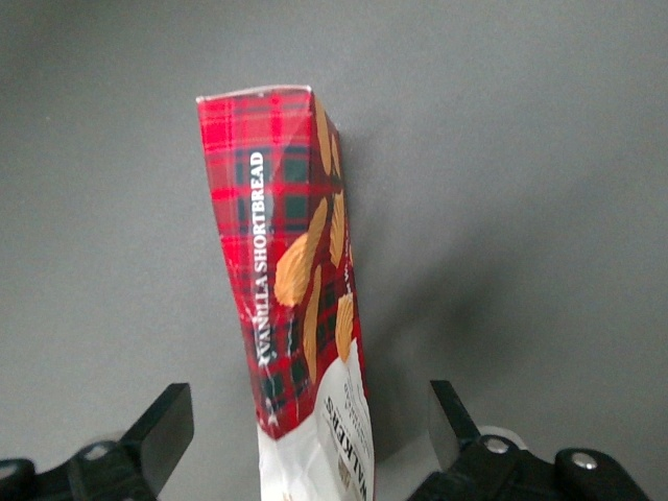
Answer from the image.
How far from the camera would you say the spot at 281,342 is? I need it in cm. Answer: roughly 14 centimetres
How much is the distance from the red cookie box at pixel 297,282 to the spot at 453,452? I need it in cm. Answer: roughly 7 centimetres
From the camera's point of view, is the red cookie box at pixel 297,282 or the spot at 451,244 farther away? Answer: the spot at 451,244
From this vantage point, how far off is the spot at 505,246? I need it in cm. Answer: roughly 24 centimetres
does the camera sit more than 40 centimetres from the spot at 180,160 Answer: no
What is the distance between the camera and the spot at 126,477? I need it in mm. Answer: roughly 88 millimetres
